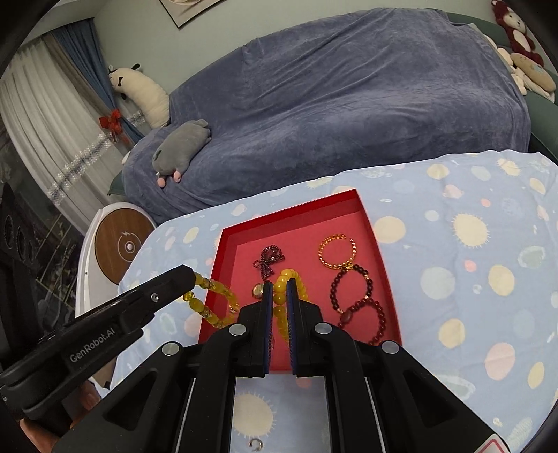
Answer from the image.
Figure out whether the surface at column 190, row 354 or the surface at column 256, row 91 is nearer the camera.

the surface at column 190, row 354

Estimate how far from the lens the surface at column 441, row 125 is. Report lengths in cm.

roughly 57.5 centimeters

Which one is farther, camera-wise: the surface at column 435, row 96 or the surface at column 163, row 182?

the surface at column 163, row 182

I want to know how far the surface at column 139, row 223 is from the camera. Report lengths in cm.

roughly 108.3 centimeters

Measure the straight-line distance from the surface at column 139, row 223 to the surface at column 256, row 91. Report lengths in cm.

roughly 103.4 centimeters

